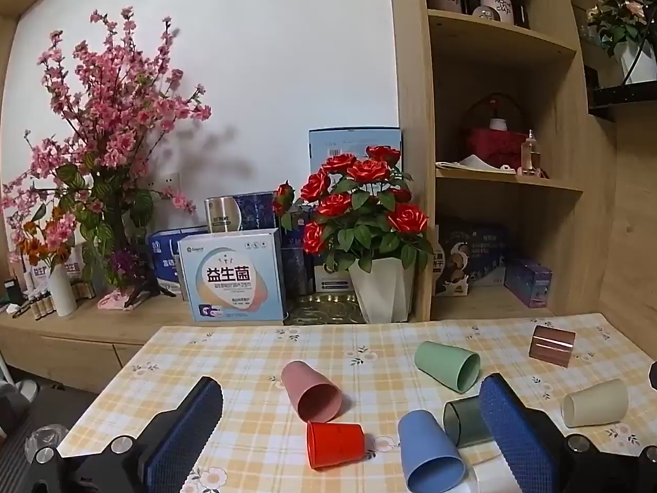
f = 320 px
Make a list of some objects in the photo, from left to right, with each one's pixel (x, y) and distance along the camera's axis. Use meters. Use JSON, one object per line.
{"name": "white and blue box", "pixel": [162, 245], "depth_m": 0.959}
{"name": "white and blue box", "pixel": [231, 276], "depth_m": 0.794}
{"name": "pink cup", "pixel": [313, 398], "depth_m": 0.480}
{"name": "white and blue box", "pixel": [324, 144], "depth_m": 0.869}
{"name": "red cup", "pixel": [329, 444], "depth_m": 0.350}
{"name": "red rose bouquet", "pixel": [364, 212], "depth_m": 0.641}
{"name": "white flower pot", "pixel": [384, 294], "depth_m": 0.736}
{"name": "light green cup", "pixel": [458, 369], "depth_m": 0.474}
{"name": "dark green cup", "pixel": [463, 423], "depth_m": 0.366}
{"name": "brown cup", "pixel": [551, 345], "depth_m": 0.536}
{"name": "beige cup", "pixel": [606, 402], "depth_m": 0.346}

